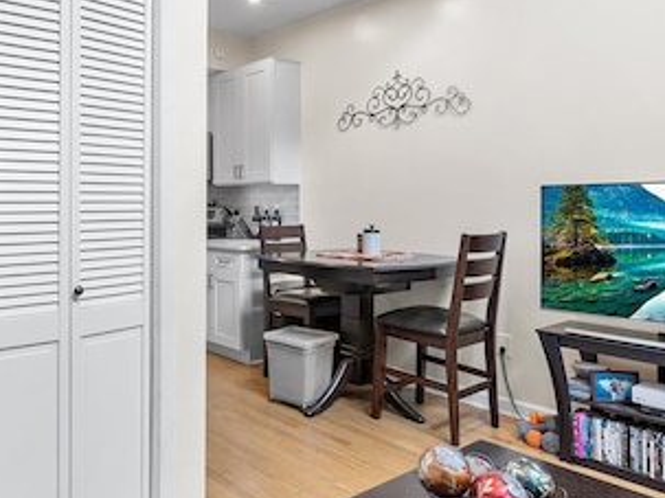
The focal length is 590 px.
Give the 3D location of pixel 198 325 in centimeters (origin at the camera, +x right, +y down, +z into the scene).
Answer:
(-47, 26, 197)

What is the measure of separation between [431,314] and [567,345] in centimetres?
74

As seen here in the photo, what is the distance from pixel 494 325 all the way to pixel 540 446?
623mm

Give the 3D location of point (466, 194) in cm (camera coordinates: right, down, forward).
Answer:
(75, -34, 377)

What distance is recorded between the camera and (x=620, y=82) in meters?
3.20

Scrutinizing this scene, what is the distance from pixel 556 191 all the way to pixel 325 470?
1774mm

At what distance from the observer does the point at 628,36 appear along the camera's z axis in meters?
3.15

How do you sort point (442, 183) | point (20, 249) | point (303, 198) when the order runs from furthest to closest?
point (303, 198) → point (442, 183) → point (20, 249)

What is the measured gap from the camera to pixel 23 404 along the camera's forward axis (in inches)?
59.4

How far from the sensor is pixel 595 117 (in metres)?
3.28

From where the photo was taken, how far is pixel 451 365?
3.17 m

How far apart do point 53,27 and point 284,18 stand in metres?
3.39

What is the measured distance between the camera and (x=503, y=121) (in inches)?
141

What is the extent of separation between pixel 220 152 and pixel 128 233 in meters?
3.34

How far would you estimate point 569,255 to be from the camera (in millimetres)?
3211

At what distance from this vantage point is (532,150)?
350cm

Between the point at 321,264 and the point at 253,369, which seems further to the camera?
the point at 253,369

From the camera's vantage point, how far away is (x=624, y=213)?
3.06 metres

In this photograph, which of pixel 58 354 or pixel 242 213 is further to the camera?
pixel 242 213

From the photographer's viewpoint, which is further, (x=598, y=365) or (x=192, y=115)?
(x=598, y=365)

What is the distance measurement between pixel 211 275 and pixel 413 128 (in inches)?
72.4

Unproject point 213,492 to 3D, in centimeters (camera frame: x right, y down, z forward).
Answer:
(-51, 100, 244)

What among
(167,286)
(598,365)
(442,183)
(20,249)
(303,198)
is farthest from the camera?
(303,198)
